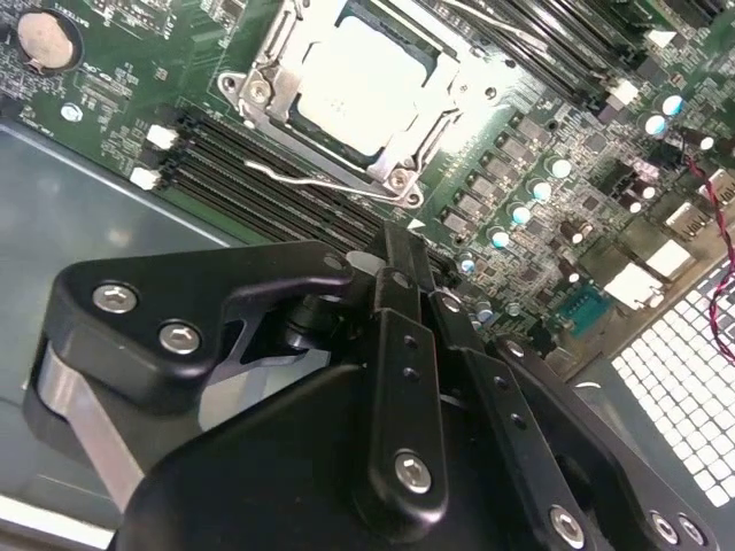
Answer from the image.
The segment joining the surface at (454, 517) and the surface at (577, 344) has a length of 20.1 cm.
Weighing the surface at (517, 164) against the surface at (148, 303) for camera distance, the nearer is the surface at (148, 303).
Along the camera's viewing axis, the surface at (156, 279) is 7.9 cm out.
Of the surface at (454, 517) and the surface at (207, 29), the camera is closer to the surface at (454, 517).
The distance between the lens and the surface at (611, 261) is 21.5 cm.
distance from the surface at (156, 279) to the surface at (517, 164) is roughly 17.6 cm
